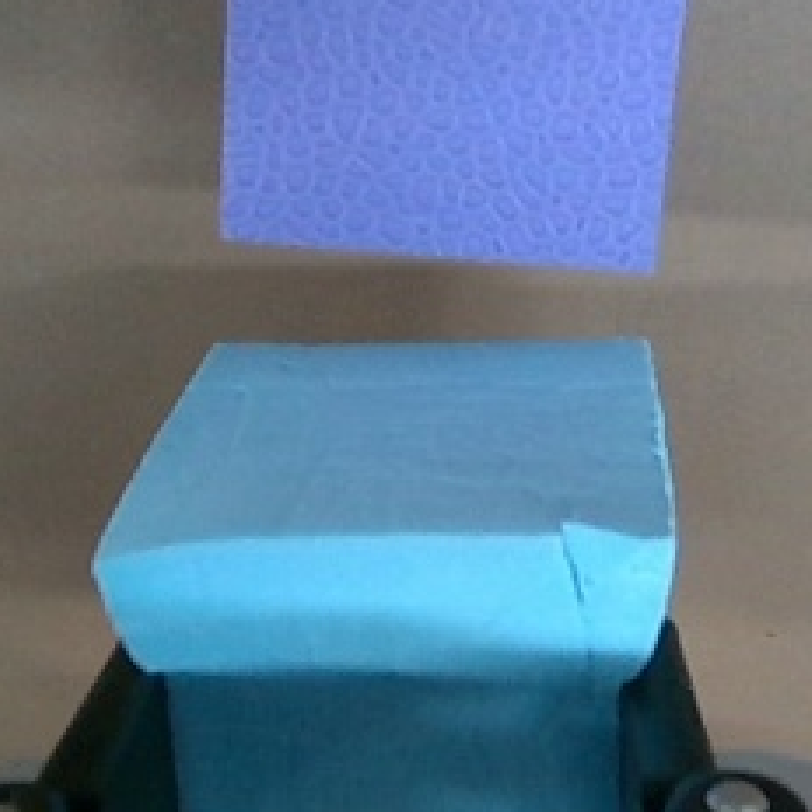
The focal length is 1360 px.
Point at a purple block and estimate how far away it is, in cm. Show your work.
Pixel: (460, 29)
Edges: (229, 17), (679, 52)
Apparent span = √((679 − 229)² + (52 − 17)²) = 451 px
Real span ≈ 5.8 cm
Depth = focal length × real span ÷ apparent span = 1360 × 5.8 ÷ 451 = 17.5 cm
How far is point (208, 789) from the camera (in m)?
0.141
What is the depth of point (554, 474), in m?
0.145
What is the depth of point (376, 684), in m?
0.137
